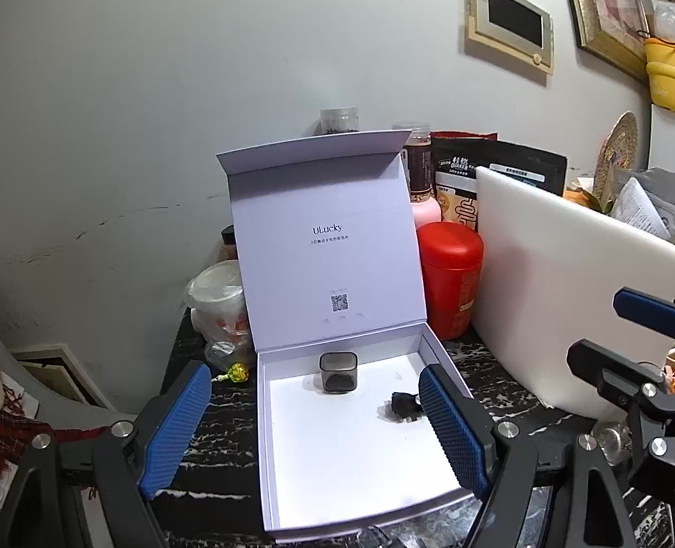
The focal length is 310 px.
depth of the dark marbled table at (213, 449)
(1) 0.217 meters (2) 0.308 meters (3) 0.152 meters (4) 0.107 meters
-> 2
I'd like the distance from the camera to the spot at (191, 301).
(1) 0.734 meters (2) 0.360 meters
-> 2
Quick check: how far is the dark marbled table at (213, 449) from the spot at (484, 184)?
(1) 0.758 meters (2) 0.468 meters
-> 2
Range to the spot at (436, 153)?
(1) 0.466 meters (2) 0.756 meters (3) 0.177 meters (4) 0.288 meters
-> 1
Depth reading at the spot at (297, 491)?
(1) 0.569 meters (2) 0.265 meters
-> 2
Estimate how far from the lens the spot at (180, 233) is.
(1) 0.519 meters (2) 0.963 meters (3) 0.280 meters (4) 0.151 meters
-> 1
